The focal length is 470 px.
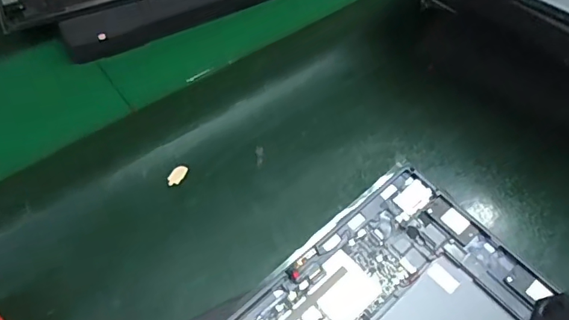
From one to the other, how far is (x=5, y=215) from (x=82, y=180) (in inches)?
2.32

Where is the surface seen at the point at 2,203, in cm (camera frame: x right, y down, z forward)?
(-21.4, 3.3, 34.8)

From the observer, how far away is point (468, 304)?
31.4 cm

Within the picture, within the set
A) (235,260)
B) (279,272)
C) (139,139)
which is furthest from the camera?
(139,139)

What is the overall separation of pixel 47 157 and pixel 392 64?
1.018 ft

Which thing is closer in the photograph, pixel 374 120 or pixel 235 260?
pixel 235 260

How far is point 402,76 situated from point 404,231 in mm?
167

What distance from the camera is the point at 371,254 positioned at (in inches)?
12.81

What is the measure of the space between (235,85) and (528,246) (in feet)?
0.895

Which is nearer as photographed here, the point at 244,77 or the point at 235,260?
the point at 235,260

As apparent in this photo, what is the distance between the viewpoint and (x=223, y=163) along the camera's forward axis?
382 mm

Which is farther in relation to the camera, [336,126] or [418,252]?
[336,126]

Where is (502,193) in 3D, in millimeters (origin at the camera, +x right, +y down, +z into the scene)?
(180, 28, 391)

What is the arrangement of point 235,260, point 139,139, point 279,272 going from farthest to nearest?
point 139,139 → point 235,260 → point 279,272

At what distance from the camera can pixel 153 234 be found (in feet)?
1.136

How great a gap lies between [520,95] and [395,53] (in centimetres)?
11.3

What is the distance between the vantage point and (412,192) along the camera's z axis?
0.354 meters

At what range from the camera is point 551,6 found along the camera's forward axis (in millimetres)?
344

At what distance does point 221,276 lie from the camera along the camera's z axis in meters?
0.333

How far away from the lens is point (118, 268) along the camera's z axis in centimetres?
33.0

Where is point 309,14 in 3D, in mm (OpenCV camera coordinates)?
(27, -160, 523)

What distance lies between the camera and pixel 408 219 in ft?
1.124

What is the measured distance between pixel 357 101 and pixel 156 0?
0.722 feet
